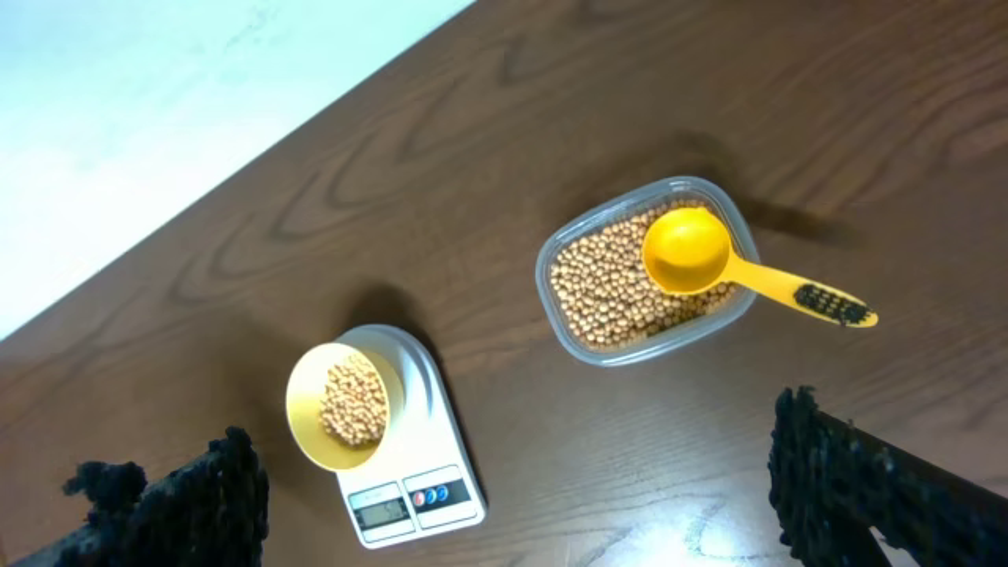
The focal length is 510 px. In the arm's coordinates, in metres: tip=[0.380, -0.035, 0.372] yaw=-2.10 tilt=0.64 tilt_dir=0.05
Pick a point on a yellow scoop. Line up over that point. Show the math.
Yellow scoop: at (687, 252)
Going straight down, the gripper lands at: (666, 361)
Gap right in the image: about 0.022 m
Gap up in the image: about 0.087 m
Image right, in the arm's axes = (cos(yaw), sin(yaw)) = (cos(-2.10), sin(-2.10)) = (-0.505, -0.863)
Image up, in the arm's axes = (-sin(yaw), cos(yaw)) = (0.863, -0.505)
Move = gap right * image right + gap up * image up = 0.022 * (-0.505, -0.863) + 0.087 * (0.863, -0.505) = (0.064, -0.063) m
Target = tip + move = (0.380, -0.035) + (0.064, -0.063) = (0.444, -0.098) m
Distance to move = sqrt(0.064^2 + (-0.063)^2) = 0.090 m
Lined up before moving (within 0.02 m)? 0.090 >= 0.02, so no
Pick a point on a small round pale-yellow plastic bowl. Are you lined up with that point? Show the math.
Small round pale-yellow plastic bowl: at (334, 455)
Going straight down, the gripper lands at: (666, 361)
Gap right in the image: about -0.301 m
Gap up in the image: about -0.094 m
Image right, in the arm's axes = (cos(yaw), sin(yaw)) = (cos(-2.10), sin(-2.10)) = (-0.505, -0.863)
Image up, in the arm's axes = (-sin(yaw), cos(yaw)) = (0.863, -0.505)
Move = gap right * image right + gap up * image up = -0.301 * (-0.505, -0.863) + (-0.094) * (0.863, -0.505) = (0.071, 0.307) m
Target = tip + move = (0.380, -0.035) + (0.071, 0.307) = (0.451, 0.272) m
Distance to move = sqrt(0.071^2 + 0.307^2) = 0.315 m
Lined up (within 0.02 m)? 0.315 >= 0.02, so no
